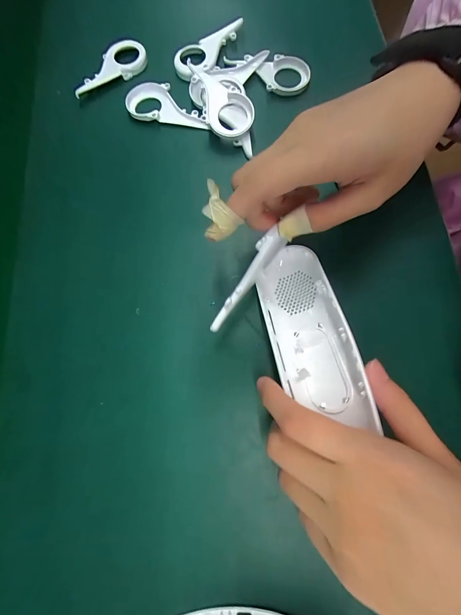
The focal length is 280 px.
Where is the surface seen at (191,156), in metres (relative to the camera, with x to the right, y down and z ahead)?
(-0.041, -0.158, 0.298)

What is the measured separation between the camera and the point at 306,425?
151 mm

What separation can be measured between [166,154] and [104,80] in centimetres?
11.1

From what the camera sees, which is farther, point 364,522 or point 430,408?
point 430,408

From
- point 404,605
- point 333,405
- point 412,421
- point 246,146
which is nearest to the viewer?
point 404,605

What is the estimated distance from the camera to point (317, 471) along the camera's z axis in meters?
0.14

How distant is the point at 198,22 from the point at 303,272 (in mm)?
626

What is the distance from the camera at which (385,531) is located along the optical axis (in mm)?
122

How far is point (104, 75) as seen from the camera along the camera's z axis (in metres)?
0.31

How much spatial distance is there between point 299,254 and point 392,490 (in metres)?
0.16

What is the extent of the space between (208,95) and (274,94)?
7.1 centimetres

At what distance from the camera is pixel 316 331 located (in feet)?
0.68

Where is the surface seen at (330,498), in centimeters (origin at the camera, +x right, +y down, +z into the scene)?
(4.9, 9.4, 13.9)

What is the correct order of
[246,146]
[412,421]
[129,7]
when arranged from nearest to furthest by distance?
[412,421] < [246,146] < [129,7]

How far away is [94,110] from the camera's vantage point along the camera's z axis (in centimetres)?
30.8

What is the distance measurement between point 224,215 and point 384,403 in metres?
0.14

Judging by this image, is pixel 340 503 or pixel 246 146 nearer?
pixel 340 503

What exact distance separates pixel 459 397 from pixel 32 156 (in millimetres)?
436

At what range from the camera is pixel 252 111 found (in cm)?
27.8

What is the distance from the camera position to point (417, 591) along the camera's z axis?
11.5cm

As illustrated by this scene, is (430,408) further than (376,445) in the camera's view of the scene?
Yes

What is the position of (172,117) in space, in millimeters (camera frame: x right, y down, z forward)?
(-61, -198, 297)

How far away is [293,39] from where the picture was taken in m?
0.66
